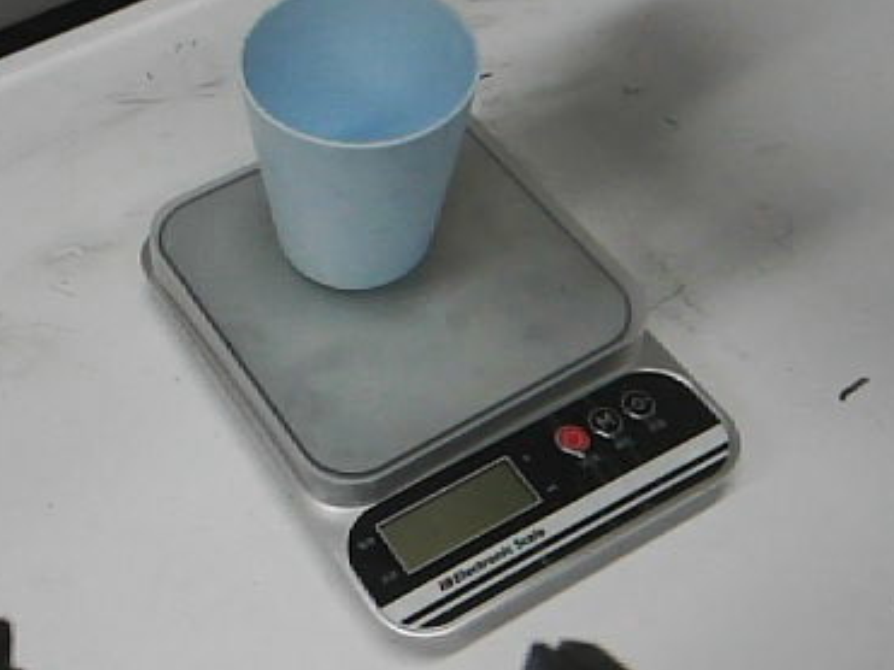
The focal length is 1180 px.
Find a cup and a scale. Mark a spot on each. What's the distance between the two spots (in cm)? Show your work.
Cup: at (357, 68), depth ≈ 40.3 cm
Scale: at (480, 430), depth ≈ 40.2 cm
Offset across the image ≈ 13.0 cm
Depth offset = 40.3 - 40.2 = 0.1 cm
Straight-line distance = sqrt(offset across the image^2 + depth offset^2) = sqrt(13.0^2 + 0.1^2) = 13.0 cm
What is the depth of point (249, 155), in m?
0.516
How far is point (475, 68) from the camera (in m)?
0.358
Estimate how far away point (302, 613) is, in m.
0.401
